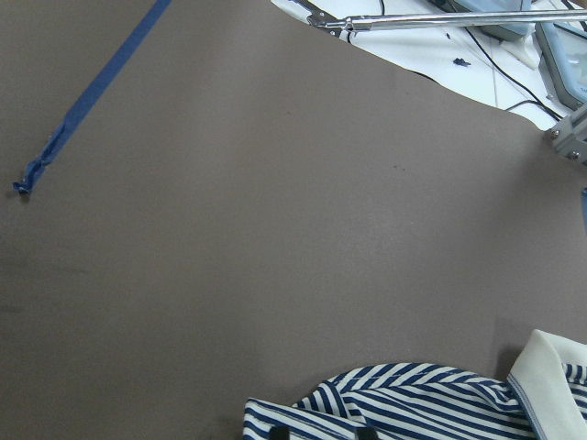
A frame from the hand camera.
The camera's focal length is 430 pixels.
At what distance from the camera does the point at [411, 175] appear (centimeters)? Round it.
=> 33
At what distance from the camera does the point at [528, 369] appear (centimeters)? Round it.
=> 25
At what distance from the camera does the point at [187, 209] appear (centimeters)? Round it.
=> 25
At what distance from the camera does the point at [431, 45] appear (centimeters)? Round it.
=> 65
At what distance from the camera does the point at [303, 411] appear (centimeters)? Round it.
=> 20
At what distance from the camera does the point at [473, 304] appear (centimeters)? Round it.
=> 29
